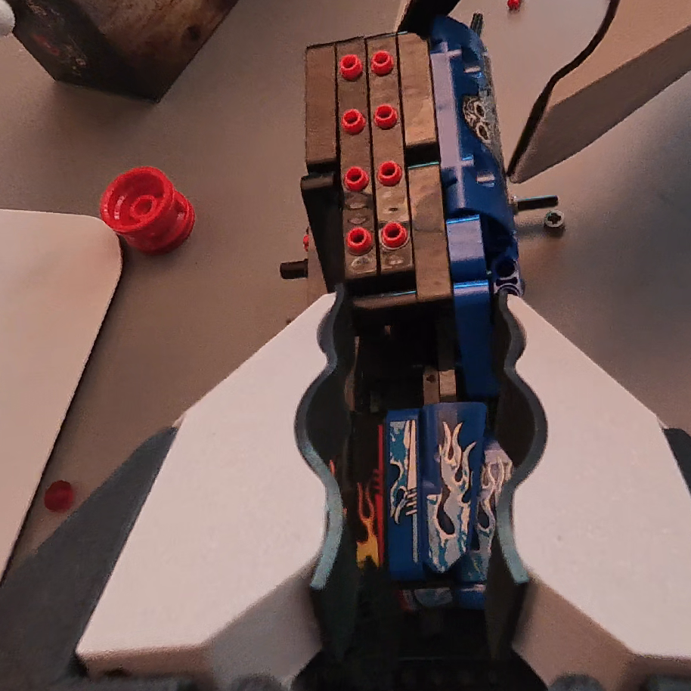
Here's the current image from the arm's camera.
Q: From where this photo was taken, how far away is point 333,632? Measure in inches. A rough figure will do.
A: Approximately 3 in.
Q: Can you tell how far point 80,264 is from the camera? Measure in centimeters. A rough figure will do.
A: About 28 cm.
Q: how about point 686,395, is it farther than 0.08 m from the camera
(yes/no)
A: yes
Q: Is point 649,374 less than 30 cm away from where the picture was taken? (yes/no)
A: yes
